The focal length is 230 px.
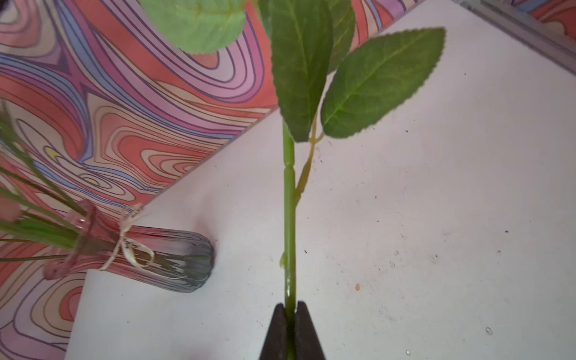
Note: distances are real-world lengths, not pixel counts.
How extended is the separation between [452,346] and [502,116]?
25.3 cm

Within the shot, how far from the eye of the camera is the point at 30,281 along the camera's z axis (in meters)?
0.632

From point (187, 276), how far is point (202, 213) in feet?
0.522

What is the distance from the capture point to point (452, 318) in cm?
22.9

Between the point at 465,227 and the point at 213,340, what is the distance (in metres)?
0.391

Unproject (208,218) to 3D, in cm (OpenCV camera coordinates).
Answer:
(-17.6, 7.9, 49.8)

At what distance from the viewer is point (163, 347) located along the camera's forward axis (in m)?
0.415

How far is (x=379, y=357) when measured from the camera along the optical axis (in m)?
0.247

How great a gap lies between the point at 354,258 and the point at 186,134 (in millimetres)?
483

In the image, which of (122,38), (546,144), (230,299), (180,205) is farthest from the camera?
(180,205)

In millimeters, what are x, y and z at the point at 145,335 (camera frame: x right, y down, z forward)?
(-289, 295, 453)

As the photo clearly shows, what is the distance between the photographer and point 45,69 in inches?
16.41

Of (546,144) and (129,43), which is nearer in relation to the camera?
(546,144)

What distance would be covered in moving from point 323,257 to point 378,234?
0.082m

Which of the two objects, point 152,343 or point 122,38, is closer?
point 122,38

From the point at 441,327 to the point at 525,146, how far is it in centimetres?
20.9

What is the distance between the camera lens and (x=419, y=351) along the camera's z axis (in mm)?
232

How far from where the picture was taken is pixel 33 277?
0.642 metres

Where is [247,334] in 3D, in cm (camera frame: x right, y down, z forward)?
(-6.1, 21.8, 33.9)

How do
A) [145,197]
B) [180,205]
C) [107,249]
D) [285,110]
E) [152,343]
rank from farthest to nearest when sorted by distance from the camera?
[145,197]
[180,205]
[152,343]
[107,249]
[285,110]

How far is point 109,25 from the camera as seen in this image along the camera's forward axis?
39.1 cm

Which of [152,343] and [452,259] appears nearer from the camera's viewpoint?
[452,259]

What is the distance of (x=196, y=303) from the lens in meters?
0.415
